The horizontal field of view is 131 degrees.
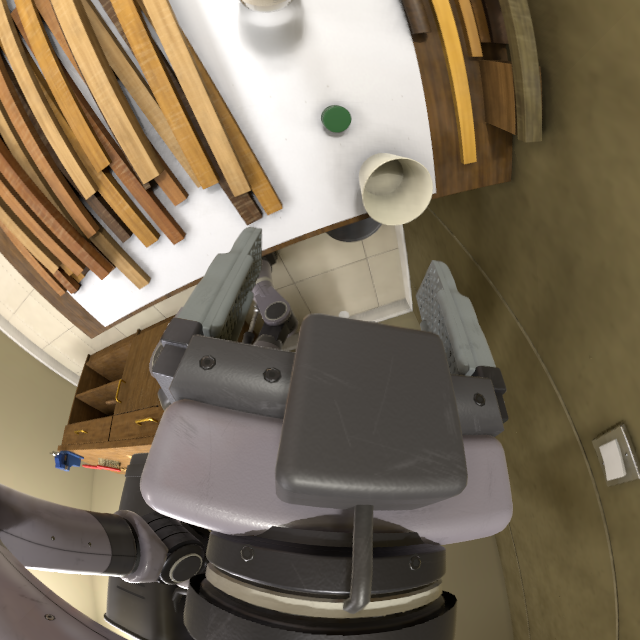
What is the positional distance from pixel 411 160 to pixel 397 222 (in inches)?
3.17

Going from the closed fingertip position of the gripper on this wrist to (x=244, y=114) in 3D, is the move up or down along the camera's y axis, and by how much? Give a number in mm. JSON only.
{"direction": "up", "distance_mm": 192}

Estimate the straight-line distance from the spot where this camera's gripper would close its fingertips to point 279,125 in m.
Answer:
0.219

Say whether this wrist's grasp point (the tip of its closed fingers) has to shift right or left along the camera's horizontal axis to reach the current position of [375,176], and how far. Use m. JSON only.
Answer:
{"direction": "right", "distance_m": 0.057}

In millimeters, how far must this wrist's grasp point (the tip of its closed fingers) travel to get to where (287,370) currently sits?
97

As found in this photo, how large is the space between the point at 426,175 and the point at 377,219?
0.079 meters

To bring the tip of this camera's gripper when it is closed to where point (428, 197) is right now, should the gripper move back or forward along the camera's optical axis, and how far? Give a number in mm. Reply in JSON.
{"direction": "forward", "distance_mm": 136}

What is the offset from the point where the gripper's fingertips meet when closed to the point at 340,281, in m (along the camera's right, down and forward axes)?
(0.098, -0.177, 1.353)

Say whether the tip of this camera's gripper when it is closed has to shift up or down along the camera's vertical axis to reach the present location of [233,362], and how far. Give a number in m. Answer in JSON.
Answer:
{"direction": "down", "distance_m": 0.044}

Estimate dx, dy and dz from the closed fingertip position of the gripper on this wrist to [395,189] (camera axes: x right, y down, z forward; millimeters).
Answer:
(87, -142, 182)

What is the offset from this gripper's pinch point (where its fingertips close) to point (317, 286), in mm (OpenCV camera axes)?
(-28, -150, 1356)

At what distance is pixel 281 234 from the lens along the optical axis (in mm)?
370

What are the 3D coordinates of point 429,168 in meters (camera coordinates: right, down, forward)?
(0.147, -0.203, 0.316)

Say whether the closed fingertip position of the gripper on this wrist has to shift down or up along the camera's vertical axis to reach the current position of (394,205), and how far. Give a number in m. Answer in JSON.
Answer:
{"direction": "up", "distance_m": 0.114}

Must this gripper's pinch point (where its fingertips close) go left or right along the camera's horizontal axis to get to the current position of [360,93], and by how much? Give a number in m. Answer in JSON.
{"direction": "right", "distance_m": 0.031}

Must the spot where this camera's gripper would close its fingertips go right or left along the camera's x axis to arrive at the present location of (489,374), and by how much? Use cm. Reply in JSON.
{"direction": "right", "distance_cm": 4.9}

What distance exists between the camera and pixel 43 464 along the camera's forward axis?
1.156m

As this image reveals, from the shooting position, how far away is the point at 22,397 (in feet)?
3.897

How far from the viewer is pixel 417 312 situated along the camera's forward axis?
1509 mm

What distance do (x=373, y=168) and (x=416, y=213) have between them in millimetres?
83
